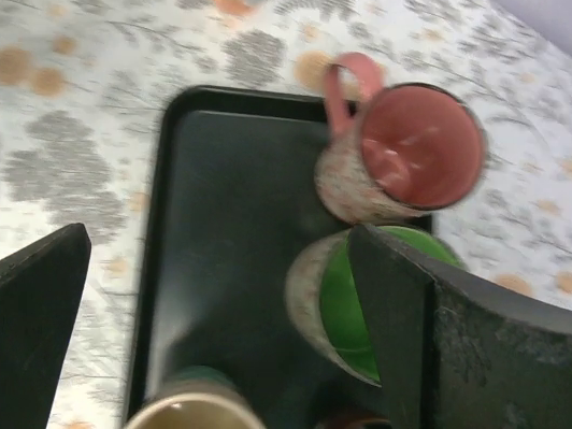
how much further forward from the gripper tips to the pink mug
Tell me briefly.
Still 18.6 centimeters.
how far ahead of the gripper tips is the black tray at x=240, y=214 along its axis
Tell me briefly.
Looks like 15.4 centimeters.
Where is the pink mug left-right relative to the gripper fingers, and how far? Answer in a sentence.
It's 15.8 centimeters right.
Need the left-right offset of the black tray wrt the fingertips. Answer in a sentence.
It's 1.8 centimeters right.
